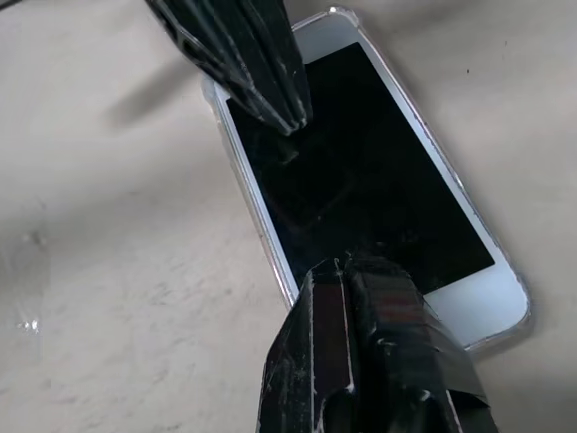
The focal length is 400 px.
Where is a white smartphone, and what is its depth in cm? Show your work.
Location: (364, 180)
Endpoints: (270, 260), (443, 155)
Size in the image = √((443 - 270)² + (260 - 155)²) = 202 px
Real size ≈ 5.8 cm
Depth = focal length × real size / size in the image = 400 × 5.8 / 202 = 11.5 cm
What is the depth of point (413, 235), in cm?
10.6
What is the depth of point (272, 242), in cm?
11.4
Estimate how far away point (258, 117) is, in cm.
12.2
